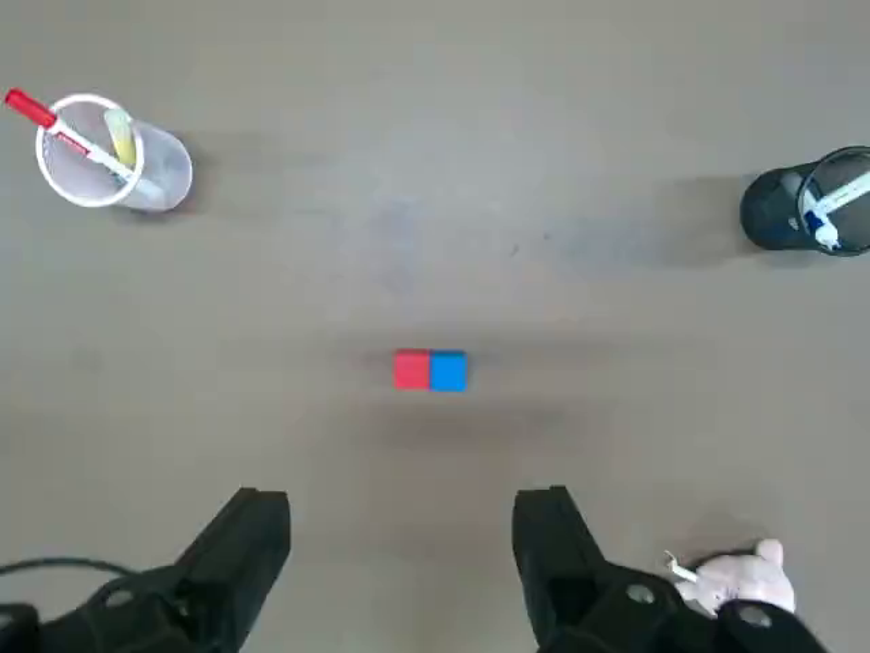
- true width of the red magnetic block near x=413, y=372: 3.5 cm
- distance between the blue magnetic block near x=450, y=372 and the red magnetic block near x=413, y=372: 3.6 cm
- the red pen range from camera: 42.8 cm
